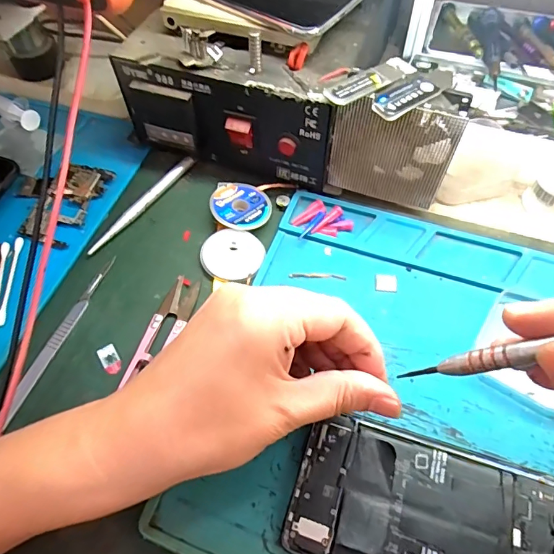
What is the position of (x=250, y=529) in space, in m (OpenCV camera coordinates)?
(-0.013, 0.128, 0.222)

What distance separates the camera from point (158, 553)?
0.722ft

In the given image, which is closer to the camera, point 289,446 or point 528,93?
point 289,446

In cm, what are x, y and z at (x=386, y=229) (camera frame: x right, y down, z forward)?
(8.0, -3.4, 31.8)

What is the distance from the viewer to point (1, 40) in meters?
0.34

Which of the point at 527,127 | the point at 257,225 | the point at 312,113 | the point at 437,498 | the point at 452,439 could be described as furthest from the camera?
the point at 527,127

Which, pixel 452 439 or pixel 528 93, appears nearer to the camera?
pixel 452 439

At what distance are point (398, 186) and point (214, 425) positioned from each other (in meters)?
0.23

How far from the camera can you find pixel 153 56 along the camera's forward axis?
300mm

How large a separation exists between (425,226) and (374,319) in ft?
0.28

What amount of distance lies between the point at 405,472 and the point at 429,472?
0.041ft

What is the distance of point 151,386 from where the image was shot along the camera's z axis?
18.2 centimetres

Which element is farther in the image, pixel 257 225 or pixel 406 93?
pixel 257 225

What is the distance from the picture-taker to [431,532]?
0.697ft

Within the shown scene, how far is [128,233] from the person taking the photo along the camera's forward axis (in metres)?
0.33

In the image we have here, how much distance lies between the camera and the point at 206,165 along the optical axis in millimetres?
354

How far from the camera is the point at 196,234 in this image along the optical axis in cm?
32.6

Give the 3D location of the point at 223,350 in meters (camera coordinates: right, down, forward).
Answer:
(-0.021, 0.029, 0.175)

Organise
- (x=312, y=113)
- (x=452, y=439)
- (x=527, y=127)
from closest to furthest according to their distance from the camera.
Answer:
1. (x=452, y=439)
2. (x=312, y=113)
3. (x=527, y=127)

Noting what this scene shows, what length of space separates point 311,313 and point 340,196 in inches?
6.73

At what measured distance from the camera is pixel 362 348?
0.21 metres

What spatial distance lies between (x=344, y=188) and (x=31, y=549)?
0.964 ft

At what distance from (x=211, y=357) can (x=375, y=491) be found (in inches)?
4.63
